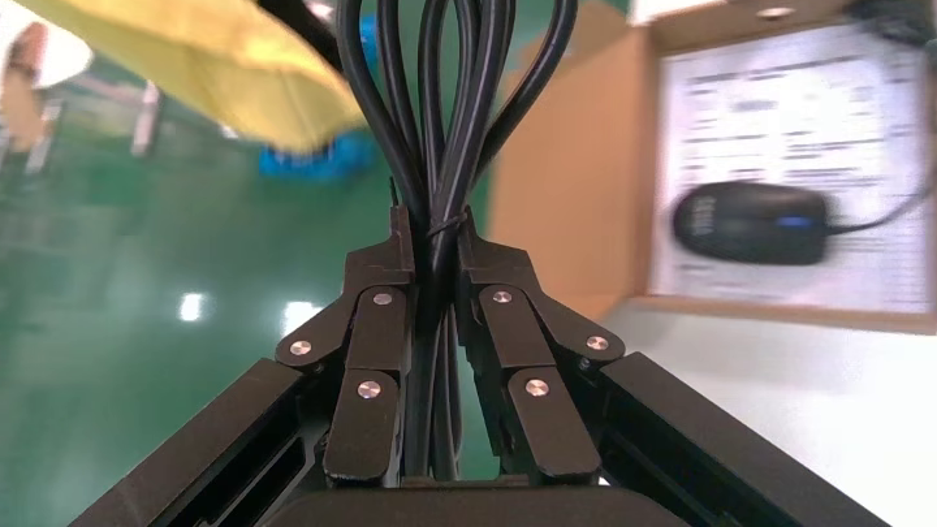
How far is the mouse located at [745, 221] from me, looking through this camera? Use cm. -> Looks like 40.8 centimeters.
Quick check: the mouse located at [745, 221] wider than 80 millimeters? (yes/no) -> No.
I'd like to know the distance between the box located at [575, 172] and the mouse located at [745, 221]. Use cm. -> Approximately 15.1 centimeters.
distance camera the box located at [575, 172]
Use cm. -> Depth: 52.3 centimeters.
